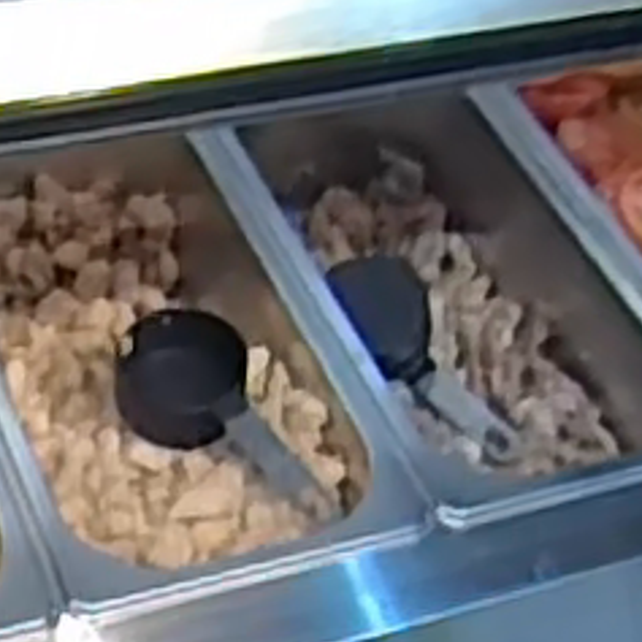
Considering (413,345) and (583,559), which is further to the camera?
(413,345)

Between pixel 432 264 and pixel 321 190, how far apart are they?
0.264ft

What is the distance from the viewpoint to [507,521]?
0.756 m

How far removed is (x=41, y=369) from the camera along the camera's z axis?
0.856 metres

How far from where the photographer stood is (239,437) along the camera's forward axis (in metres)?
0.779

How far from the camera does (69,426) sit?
80.4 cm

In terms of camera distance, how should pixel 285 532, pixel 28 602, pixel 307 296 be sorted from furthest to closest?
pixel 307 296
pixel 285 532
pixel 28 602

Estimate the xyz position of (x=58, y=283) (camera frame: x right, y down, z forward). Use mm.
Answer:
(-140, -20, 895)

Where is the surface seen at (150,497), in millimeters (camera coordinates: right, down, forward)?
(-77, 80, 763)

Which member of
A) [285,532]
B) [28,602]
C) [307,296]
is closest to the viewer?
[28,602]

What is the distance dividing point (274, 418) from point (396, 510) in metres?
0.081

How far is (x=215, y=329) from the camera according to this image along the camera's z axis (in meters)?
0.804

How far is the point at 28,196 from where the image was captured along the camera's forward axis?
2.991 ft

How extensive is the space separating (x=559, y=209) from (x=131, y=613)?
371mm

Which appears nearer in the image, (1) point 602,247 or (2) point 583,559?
(2) point 583,559

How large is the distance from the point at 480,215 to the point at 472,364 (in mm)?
99

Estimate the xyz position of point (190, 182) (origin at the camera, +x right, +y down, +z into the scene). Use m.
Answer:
(-0.072, -0.076, 0.929)

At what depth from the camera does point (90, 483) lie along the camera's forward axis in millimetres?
763

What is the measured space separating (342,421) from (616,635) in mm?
181

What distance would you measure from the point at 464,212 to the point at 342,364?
197 millimetres

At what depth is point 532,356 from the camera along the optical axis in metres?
0.924

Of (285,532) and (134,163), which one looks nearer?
(285,532)

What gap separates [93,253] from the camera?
2.991ft
